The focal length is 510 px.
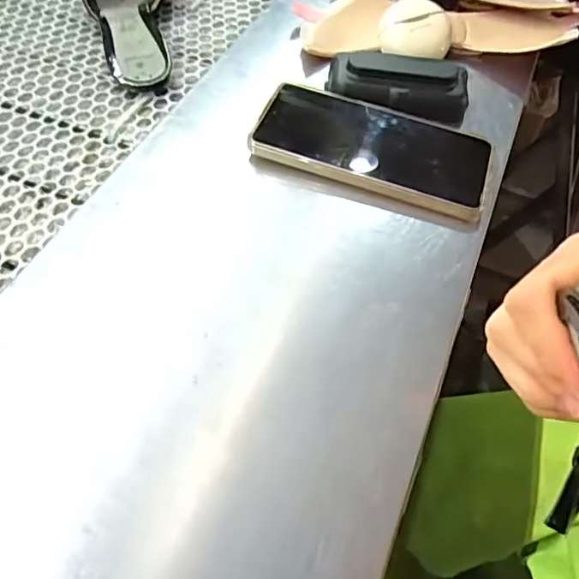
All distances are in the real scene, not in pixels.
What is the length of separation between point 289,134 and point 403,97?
0.326 ft

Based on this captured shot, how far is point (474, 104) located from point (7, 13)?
449 mm

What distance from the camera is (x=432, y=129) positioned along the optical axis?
1.231 feet

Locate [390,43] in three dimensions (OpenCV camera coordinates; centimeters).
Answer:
(8.2, -20.0, 41.6)

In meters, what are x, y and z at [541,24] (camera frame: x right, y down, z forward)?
(0.214, -0.225, 0.434)

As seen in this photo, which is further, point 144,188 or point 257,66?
point 257,66

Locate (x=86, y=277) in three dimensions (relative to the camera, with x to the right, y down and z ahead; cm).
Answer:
(-14.2, -0.9, 35.7)

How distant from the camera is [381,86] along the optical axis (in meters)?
0.385

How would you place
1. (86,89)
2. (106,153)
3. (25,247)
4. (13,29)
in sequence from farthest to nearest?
(13,29)
(86,89)
(106,153)
(25,247)

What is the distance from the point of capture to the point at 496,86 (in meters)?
0.423

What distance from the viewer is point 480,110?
1.328 feet

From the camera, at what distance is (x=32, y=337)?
1.105ft

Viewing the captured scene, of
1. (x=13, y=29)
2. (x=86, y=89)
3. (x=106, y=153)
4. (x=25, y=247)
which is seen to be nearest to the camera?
(x=25, y=247)

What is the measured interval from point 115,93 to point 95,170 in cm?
9.1

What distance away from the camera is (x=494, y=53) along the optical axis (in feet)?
1.418

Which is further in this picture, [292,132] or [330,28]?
[330,28]

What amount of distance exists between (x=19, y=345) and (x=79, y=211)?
99 millimetres

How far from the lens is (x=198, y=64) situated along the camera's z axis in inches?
18.11

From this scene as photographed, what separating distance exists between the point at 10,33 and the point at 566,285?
51.8 centimetres

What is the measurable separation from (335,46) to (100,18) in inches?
8.63

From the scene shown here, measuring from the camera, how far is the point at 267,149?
1.142ft

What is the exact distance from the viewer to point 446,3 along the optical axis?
47.6 centimetres

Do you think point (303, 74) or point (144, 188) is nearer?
point (144, 188)
